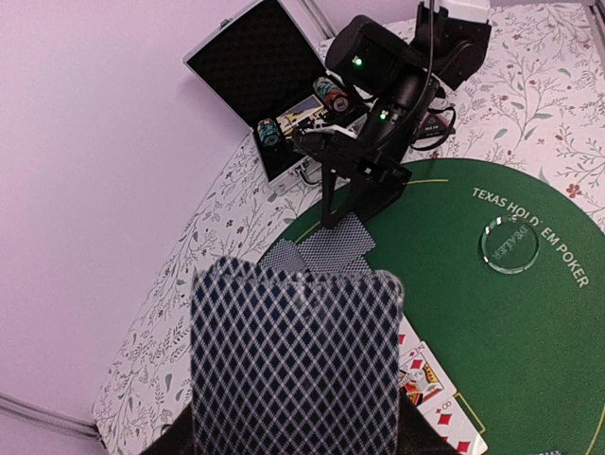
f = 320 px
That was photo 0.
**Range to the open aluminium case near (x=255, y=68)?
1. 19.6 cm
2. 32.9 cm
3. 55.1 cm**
3. 55.1 cm

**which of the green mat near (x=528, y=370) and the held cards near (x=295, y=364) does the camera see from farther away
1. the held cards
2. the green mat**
2. the green mat

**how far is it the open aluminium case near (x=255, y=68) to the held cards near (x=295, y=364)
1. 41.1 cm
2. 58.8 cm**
2. 58.8 cm

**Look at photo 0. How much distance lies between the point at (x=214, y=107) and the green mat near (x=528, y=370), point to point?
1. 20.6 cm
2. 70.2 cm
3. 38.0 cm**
2. 70.2 cm

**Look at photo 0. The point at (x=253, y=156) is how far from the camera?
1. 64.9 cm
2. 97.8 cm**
1. 64.9 cm

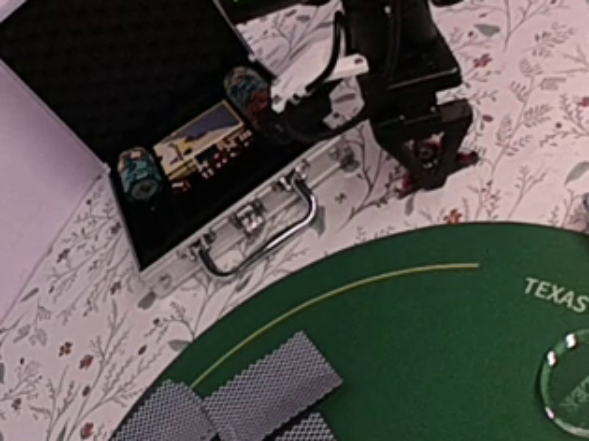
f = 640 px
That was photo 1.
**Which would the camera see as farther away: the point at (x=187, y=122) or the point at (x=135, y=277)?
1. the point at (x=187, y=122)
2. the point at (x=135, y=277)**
1. the point at (x=187, y=122)

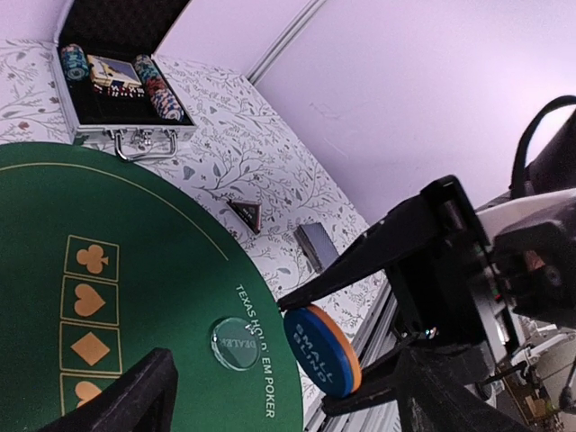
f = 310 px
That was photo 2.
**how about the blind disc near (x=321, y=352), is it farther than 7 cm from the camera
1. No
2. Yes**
2. Yes

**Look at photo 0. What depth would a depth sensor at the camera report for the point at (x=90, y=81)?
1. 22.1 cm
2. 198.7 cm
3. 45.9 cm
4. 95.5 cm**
3. 45.9 cm

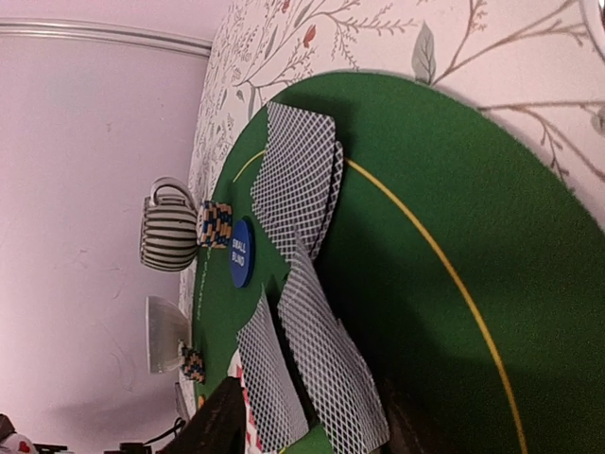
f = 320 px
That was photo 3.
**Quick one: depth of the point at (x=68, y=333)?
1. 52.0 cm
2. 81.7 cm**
1. 52.0 cm

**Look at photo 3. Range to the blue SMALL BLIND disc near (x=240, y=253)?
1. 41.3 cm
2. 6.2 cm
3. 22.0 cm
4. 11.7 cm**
3. 22.0 cm

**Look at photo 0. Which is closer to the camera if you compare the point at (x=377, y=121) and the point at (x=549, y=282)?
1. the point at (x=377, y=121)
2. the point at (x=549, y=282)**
2. the point at (x=549, y=282)

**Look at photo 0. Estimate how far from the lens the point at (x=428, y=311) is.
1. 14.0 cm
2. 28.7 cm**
2. 28.7 cm

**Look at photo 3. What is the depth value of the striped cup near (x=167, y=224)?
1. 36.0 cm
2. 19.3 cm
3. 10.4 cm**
1. 36.0 cm

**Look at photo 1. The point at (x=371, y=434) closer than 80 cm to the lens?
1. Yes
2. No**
1. Yes

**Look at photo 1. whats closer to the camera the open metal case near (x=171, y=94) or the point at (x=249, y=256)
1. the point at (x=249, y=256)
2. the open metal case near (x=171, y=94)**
1. the point at (x=249, y=256)

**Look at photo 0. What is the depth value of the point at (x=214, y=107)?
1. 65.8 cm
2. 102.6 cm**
1. 65.8 cm

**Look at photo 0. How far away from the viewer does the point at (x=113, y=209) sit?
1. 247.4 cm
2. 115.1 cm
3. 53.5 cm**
3. 53.5 cm

